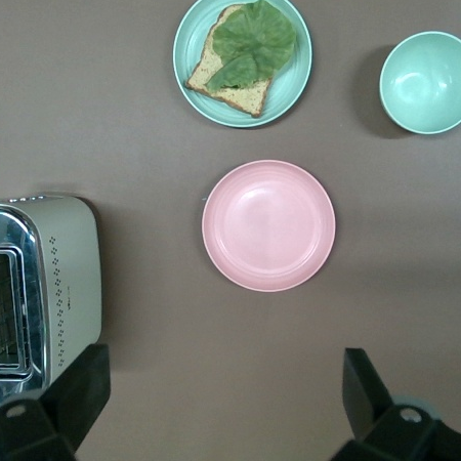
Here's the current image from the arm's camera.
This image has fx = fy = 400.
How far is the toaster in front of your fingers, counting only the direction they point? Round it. 31 centimetres
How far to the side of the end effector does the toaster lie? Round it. left by 29 centimetres
